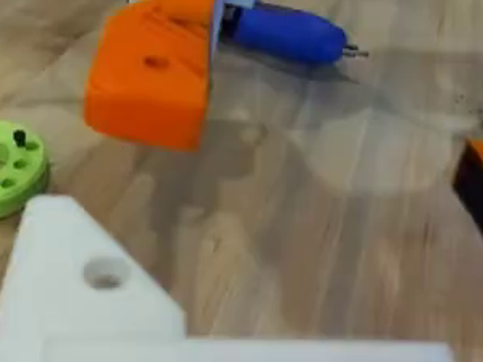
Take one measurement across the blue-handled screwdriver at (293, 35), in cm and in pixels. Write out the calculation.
True size ≈ 4.7 cm
Opposite edges: (287, 60), (300, 10)
Apparent size = √((300 − 287)² + (60 − 10)²) = 52 px
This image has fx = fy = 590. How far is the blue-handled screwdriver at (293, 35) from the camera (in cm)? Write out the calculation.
Depth = focal length × true size / apparent size = 590 × 4.7 / 52 = 53.3 cm
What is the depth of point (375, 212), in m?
0.40
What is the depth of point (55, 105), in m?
0.49
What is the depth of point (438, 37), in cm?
60.9
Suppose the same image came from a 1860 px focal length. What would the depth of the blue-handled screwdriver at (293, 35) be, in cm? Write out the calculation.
Depth = focal length × true size / apparent size = 1860 × 4.7 / 52 = 168.1 cm
